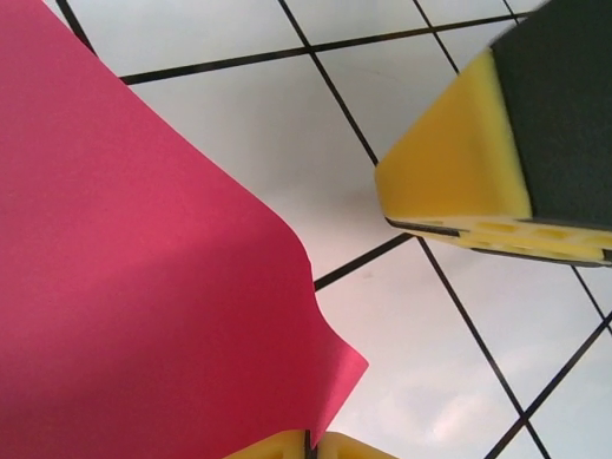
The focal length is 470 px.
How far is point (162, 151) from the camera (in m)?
0.167
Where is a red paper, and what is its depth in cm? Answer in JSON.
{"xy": [130, 329], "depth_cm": 14.2}
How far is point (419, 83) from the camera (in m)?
0.254
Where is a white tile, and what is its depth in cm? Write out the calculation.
Pixel: (268, 120)
Edges: (218, 70), (383, 241)
Span in the image = √((383 − 218)² + (241 − 70)²) = 238 px
Real span ≈ 10.0 cm
Distance from the camera = focal length × real span ÷ span in the image = 470 × 10.0 ÷ 238 = 19.7 cm
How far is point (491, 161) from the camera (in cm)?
9.1
